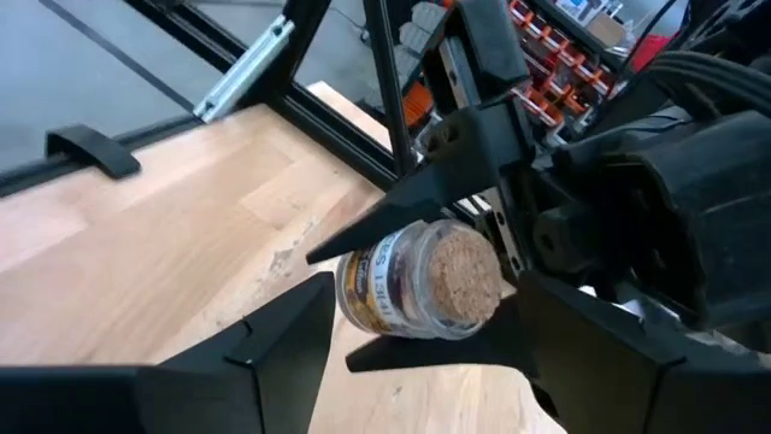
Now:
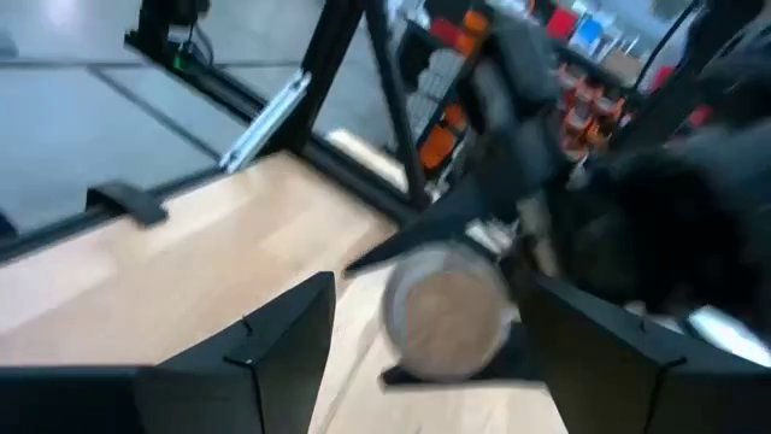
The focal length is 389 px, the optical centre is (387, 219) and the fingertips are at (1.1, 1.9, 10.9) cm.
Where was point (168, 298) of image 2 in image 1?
[144, 256]
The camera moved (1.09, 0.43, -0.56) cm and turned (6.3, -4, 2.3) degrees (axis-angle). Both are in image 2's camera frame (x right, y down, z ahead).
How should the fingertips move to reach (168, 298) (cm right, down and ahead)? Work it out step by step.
Same point in image 1: (144, 256)
Lens distortion: small
Corrected for the turn = (144, 256) rotated by (-6.3, 4, -2.3) degrees = (179, 306)
Disparity in x = 179 - 168 = 11 px
Pixels from centre = 179 - 387 = -208 px
Depth = (focal length * move right - pixels from centre * move ahead) / disparity = (389 * 1.09 - (-208) * (-0.56)) / 11 = (424.01 - 116.48) / 11 = 307.53 / 11 = 28.0 cm
Right of the camera ~ -16.0 cm
Down from the camera ~ 5.8 cm
From the fingertips = (right, down, depth) - fingertips = (-16.0, 5.8, 28.0) - (1.1, 1.9, 10.9) = (-17.1, 3.9, 17.1) cm
Would the fingertips close on that exact spot? no
